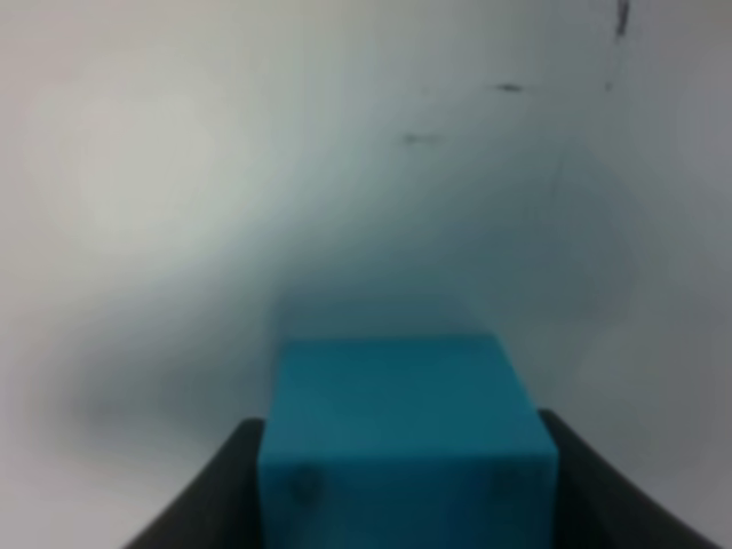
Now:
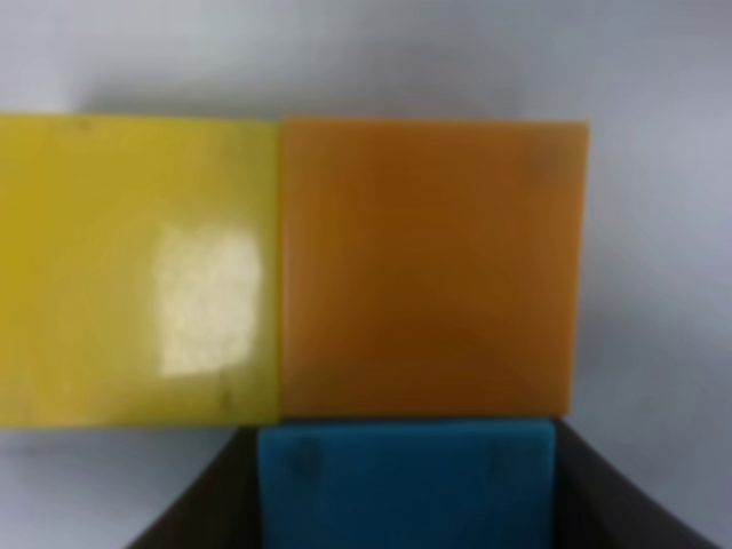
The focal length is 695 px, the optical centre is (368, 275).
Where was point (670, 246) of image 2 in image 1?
out of view
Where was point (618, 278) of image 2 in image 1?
out of view
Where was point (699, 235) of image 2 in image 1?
out of view
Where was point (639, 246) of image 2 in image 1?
out of view
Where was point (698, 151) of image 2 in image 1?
out of view
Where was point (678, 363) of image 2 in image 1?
out of view
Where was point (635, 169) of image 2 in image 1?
out of view
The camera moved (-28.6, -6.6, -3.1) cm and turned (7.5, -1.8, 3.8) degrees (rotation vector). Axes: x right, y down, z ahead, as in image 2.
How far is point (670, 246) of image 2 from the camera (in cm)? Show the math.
Match in image 1: out of view, so can't triangulate
Estimated depth: about 12.6 cm
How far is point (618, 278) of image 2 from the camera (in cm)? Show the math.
Match in image 1: out of view, so can't triangulate
Estimated depth: about 12.6 cm
